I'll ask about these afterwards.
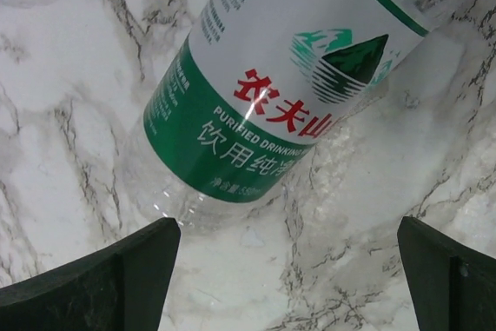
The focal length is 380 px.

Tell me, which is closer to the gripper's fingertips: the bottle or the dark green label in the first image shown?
the dark green label
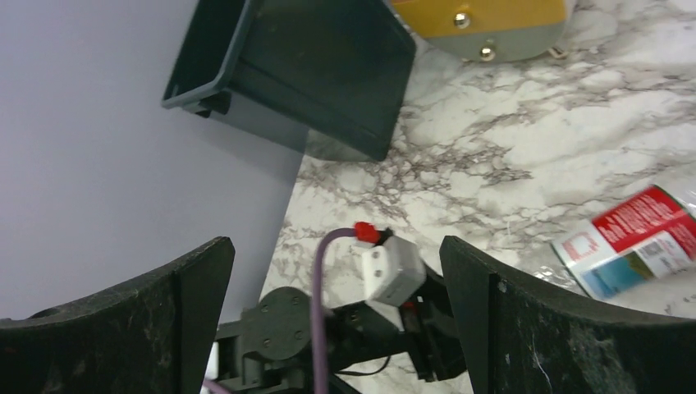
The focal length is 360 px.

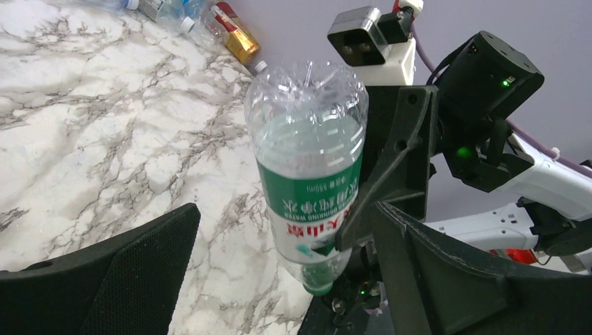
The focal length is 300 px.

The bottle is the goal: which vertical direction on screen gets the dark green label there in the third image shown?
up
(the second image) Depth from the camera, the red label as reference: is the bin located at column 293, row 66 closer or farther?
farther
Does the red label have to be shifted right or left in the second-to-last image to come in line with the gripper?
left
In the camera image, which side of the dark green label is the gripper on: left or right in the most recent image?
left
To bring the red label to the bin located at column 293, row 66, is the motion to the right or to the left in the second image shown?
left
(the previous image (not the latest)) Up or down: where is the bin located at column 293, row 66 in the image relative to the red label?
up
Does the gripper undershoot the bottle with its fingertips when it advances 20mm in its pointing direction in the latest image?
yep
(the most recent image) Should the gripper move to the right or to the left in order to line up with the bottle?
right
